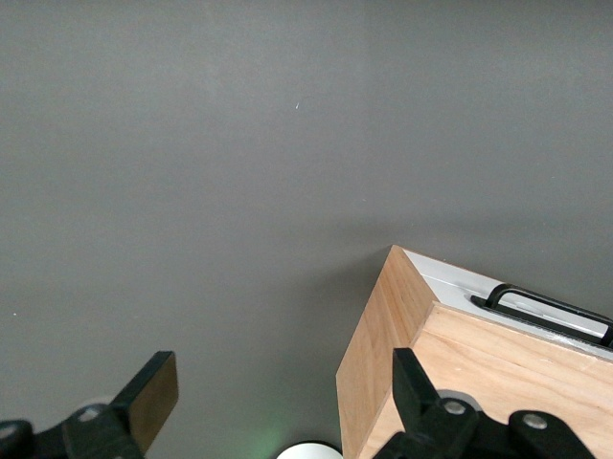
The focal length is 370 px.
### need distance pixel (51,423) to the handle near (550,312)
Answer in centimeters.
~84.4 centimeters

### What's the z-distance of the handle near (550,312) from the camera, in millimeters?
Roughly 454 millimeters from the viewpoint.

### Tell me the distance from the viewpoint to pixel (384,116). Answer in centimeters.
Somewhere near 52.9 centimeters.

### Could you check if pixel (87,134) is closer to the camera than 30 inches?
yes

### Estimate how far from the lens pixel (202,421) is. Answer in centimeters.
Maybe 67.5 centimeters.

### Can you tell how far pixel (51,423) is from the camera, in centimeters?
The depth is 67.9 centimeters.

